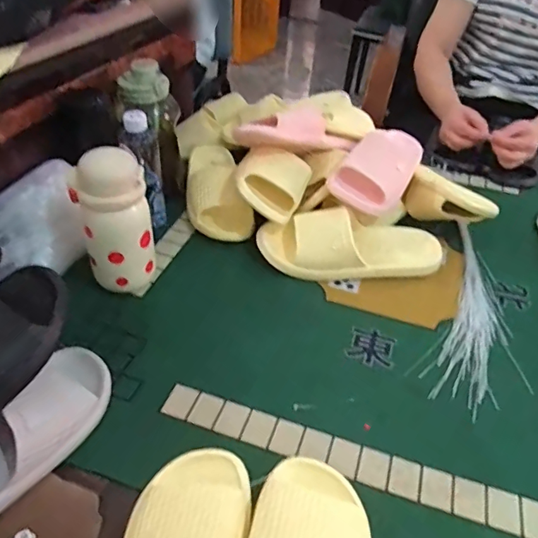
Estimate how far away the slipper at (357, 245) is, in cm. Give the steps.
Edges: (259, 250), (437, 239)
Real size across the view: about 26.0 cm
Apparent size = sqrt((437 - 259)^2 + (250 - 239)^2) = 178 px
Focal length: about 480 px
Depth = focal length * real size / apparent size = 480 * 26.0 / 178 = 70.1 cm
